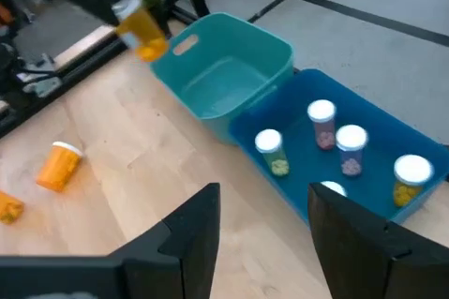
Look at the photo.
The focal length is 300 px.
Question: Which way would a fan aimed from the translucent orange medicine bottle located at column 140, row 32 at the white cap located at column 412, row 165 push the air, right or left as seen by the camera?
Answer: right

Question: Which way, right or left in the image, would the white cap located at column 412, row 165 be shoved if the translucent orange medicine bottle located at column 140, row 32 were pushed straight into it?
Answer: right

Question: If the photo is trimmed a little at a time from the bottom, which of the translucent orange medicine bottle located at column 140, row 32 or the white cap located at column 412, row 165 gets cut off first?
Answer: the white cap

